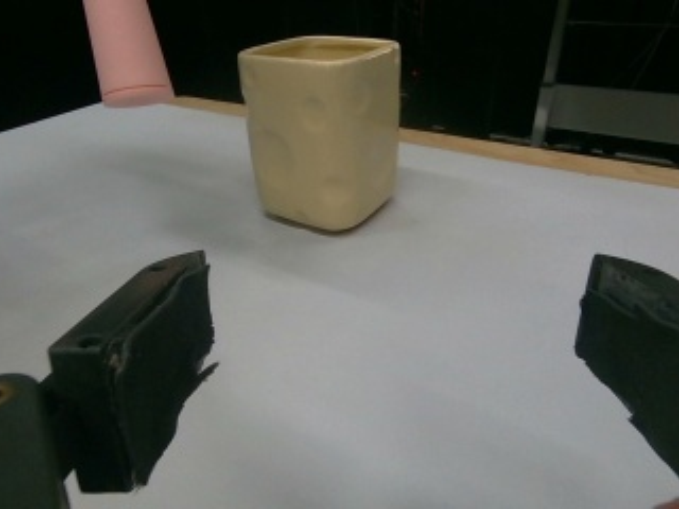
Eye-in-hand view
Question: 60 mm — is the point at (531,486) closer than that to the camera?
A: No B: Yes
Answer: A

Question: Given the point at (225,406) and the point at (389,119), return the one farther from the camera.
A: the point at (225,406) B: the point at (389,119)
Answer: B

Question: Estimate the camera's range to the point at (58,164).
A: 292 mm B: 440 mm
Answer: B

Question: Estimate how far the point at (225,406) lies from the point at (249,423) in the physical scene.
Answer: 14 mm

